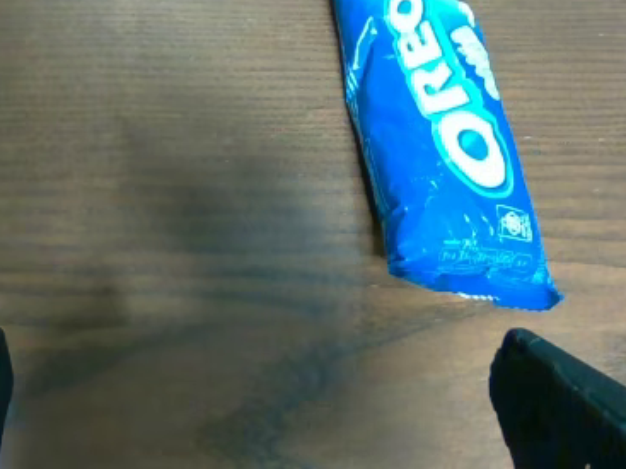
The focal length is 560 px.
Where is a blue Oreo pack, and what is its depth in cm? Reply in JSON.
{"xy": [439, 147], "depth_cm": 18.1}
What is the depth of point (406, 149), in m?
0.183
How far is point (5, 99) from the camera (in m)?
0.210
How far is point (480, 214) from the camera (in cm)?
17.2
